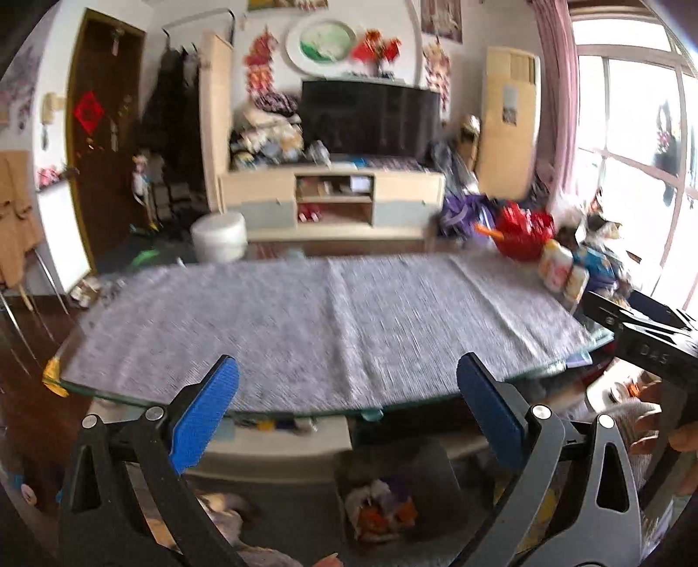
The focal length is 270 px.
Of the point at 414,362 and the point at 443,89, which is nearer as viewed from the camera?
the point at 414,362

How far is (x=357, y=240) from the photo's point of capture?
1809 mm

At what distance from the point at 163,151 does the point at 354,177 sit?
5.065 feet

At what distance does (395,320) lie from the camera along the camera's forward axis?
442 millimetres

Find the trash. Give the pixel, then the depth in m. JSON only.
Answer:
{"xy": [379, 510], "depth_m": 0.412}

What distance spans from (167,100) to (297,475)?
2.402 meters

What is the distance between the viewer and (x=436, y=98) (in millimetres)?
1735

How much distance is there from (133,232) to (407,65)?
279.0 cm

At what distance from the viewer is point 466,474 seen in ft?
1.592

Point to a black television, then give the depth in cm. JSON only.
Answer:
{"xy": [370, 119], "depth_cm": 176.9}

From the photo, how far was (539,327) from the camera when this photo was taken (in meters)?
0.422

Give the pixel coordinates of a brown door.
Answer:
[102,143]

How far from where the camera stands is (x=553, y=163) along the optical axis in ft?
5.089

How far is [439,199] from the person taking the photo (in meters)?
1.725

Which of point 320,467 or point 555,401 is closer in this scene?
point 320,467

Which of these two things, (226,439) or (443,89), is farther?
(443,89)

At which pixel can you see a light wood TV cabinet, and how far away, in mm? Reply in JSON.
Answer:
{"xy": [333, 202], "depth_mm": 1870}

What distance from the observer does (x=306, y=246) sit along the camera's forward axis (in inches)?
66.75

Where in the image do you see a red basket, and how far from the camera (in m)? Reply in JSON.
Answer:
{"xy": [521, 239], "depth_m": 0.618}

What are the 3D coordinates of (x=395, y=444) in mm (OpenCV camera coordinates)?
(77, 276, 391)

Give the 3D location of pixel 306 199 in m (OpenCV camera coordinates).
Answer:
(-0.284, -0.534, 1.683)

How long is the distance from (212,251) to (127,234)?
4.768 feet

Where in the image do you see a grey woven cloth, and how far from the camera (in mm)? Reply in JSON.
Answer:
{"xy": [331, 322], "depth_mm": 433}
